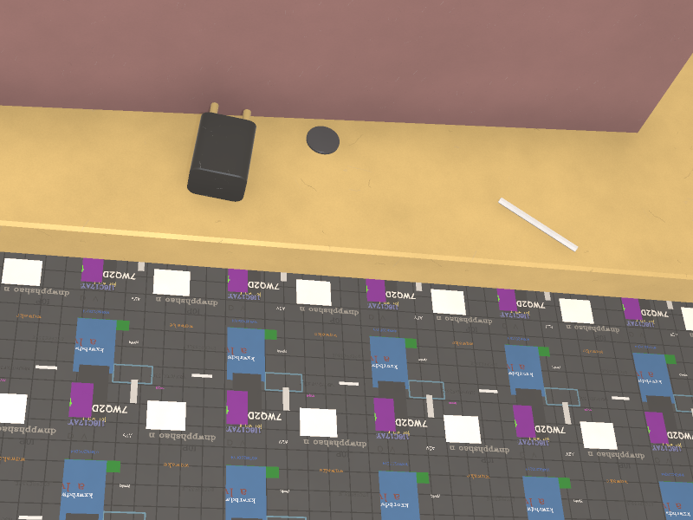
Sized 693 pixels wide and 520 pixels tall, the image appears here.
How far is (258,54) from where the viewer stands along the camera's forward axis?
2.034 ft

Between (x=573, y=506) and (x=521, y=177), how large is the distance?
80.8 centimetres

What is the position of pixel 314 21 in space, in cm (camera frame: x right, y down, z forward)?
(-1.7, -12.8, 60.3)

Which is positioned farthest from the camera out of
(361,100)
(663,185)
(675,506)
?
(675,506)

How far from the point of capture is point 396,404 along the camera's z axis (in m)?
1.412

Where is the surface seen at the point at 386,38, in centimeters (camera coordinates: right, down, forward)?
(2.2, -12.3, 62.2)

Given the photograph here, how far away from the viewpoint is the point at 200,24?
1.952ft

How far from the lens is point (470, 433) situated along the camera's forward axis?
141.3 centimetres

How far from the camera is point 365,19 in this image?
1.991 ft

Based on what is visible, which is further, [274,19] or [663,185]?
[663,185]

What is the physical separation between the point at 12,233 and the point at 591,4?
0.338 meters

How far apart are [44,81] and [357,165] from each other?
0.602 ft

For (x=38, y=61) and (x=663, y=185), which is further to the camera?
(x=663, y=185)

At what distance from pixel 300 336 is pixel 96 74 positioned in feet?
2.766

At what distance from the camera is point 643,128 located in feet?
2.397

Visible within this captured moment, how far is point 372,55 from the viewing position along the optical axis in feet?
2.073

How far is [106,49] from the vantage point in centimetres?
60.3
